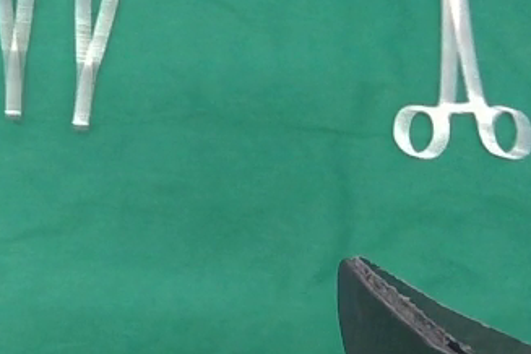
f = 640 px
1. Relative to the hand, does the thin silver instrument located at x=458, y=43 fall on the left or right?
right
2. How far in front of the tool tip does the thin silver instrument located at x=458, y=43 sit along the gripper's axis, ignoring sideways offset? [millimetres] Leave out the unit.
209
